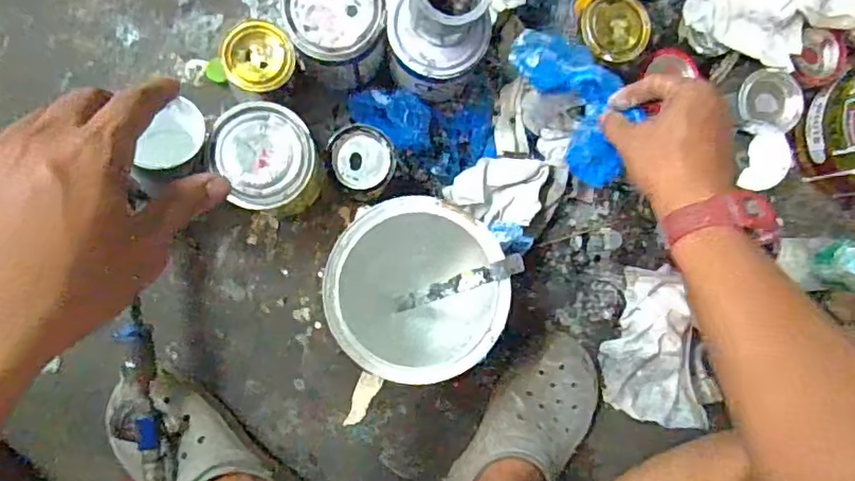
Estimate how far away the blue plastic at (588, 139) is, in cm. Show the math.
Edge pixels: (528, 30), (612, 184)
Real size ≈ 16.8 cm
Size in the image = √((612 − 528)² + (184 − 30)²) = 175 px
Focal length ≈ 590 px
Distance from the camera = focal length × real size ÷ size in the image = 590 × 16.8 ÷ 175 = 56.6 cm
